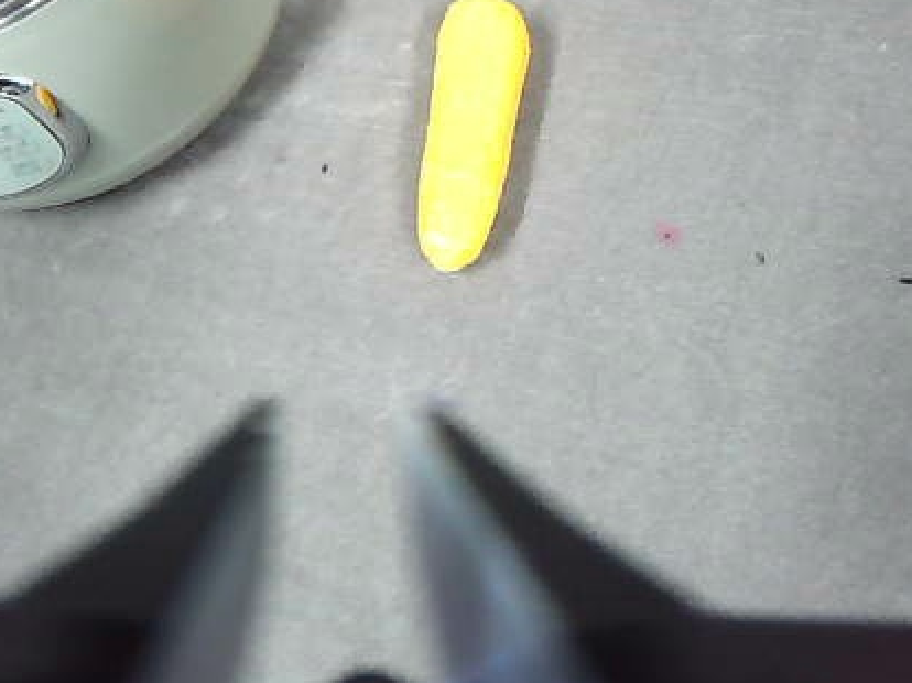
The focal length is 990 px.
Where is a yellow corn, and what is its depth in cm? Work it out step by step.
Pixel: (483, 38)
Edges: (428, 127), (511, 138)
Span in pixels = sqrt((511 - 428)^2 + (138 - 127)^2) = 84 px
Actual span: about 3.6 cm
Distance = focal length * actual span / span in pixels = 990 * 3.6 / 84 = 42.4 cm
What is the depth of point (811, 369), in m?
0.373
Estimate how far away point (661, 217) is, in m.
0.415
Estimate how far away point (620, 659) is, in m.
0.066
